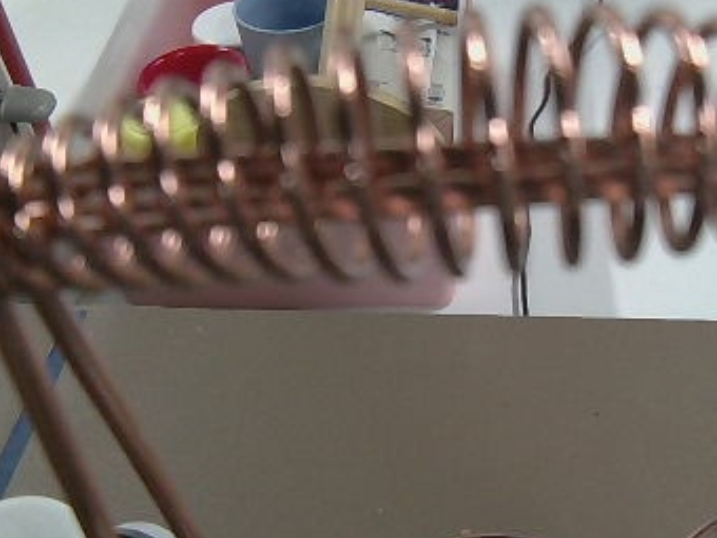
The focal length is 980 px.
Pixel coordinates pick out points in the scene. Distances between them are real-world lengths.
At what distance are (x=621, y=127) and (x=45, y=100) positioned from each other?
2.012ft

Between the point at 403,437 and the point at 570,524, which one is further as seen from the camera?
the point at 403,437

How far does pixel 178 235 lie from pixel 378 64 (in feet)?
1.999

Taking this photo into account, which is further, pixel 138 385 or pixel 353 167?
pixel 138 385

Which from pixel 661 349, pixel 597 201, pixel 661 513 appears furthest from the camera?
pixel 661 349

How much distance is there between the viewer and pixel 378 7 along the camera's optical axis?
0.688 metres

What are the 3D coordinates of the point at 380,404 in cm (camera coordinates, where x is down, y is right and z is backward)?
(6.5, 1.1, -46.8)

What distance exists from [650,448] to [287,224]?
1.266ft

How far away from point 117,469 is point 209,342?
82 mm

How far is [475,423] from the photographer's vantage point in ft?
1.485

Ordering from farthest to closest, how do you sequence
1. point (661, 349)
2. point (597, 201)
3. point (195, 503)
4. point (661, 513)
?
point (661, 349), point (195, 503), point (661, 513), point (597, 201)

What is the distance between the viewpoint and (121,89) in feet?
2.242

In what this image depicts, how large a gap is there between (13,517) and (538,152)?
0.466ft

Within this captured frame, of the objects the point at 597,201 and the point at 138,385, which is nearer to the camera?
the point at 597,201

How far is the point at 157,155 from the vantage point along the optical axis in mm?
79

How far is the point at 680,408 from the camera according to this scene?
1.457ft

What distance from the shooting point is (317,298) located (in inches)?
25.61

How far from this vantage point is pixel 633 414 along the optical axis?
445 mm

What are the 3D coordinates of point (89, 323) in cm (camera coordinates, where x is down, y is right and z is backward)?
(2.9, -13.8, -53.1)

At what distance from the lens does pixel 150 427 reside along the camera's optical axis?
476 millimetres

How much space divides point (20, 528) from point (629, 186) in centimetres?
14.4

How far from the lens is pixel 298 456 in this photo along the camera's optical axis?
453mm

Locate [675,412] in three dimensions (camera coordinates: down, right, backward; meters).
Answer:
(0.067, 0.148, -0.442)
